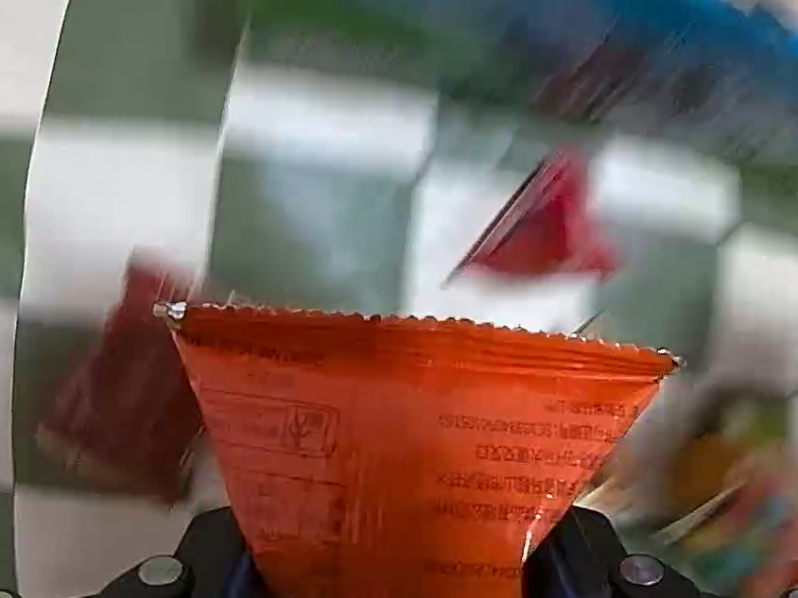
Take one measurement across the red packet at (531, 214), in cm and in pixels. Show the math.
Physical span: about 3.9 cm
Opposite edges: (530, 174), (535, 279)
Span in pixels = sqrt((535 - 530)^2 + (279 - 174)^2) = 105 px
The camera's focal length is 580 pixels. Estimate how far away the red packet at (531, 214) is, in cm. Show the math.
Depth = focal length * physical span / span in pixels = 580 * 3.9 / 105 = 21.5 cm
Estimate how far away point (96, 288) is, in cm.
18.2
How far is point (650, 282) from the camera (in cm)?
22.4
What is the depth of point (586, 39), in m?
0.163
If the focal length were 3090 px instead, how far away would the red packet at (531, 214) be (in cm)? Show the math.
Depth = focal length * physical span / span in pixels = 3090 * 3.9 / 105 = 114.8 cm
